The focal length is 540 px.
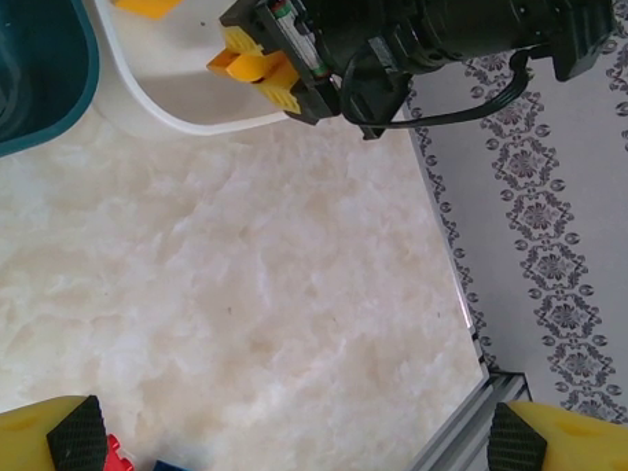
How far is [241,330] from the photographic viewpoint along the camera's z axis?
1.264 ft

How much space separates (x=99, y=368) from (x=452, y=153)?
1.537 feet

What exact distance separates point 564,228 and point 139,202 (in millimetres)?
448

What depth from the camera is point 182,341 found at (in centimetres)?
35.1

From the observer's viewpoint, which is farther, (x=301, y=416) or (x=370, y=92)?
(x=301, y=416)

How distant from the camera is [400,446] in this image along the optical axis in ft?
1.61

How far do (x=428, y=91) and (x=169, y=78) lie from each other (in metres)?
0.36

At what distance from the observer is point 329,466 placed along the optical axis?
0.43m

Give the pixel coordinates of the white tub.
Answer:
(176,114)

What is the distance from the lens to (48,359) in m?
0.29

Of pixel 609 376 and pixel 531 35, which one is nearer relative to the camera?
pixel 531 35

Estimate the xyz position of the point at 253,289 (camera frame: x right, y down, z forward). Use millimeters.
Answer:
(-45, 39, 398)

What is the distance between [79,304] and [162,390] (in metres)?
0.08

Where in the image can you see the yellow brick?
[252, 62]

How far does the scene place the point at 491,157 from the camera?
23.99 inches

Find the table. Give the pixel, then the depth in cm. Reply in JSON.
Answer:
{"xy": [206, 279], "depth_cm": 37.1}

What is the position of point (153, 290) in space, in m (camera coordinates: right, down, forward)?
(-0.103, 0.035, 0.341)

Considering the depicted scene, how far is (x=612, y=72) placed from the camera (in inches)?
20.05

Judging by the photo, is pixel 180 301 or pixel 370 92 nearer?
pixel 370 92

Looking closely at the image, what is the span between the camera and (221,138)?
0.40 m
